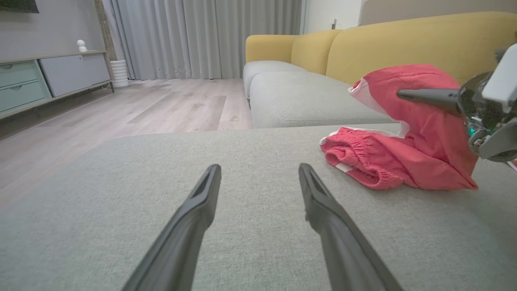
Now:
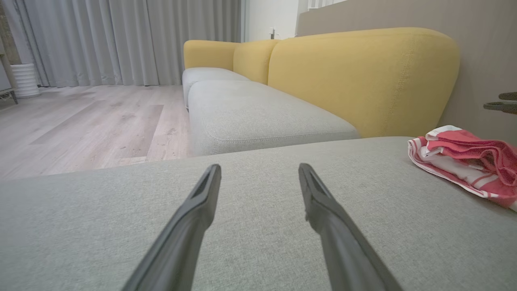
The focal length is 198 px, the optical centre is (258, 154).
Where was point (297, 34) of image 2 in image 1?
[360, 23]
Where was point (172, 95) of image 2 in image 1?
[233, 88]
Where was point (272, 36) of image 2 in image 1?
[333, 26]
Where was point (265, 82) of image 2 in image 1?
[323, 72]
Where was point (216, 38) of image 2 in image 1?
[276, 32]
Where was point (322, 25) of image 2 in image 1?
[389, 12]
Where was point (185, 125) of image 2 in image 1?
[245, 113]
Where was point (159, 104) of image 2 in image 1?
[222, 95]
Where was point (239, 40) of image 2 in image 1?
[298, 32]
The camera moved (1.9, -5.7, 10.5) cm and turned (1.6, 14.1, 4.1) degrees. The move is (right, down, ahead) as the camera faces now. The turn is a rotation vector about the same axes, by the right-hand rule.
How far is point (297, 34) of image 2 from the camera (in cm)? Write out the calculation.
Same point in image 1: (360, 23)
Lens distortion: small
Without the rotation = (360, 23) rotated by (-1.6, -14.1, -4.1) degrees = (295, 36)
Parallax in x = 295 − 297 = -2 px, too small to triangulate
Estimated depth ≈ 168.9 cm
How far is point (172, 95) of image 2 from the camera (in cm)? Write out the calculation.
Same point in image 1: (233, 88)
Lens distortion: small
Without the rotation = (233, 88) rotated by (-1.6, -14.1, -4.1) degrees = (176, 94)
Parallax in x = 176 − 172 = 4 px, too small to triangulate
Estimated depth ≈ 247.8 cm
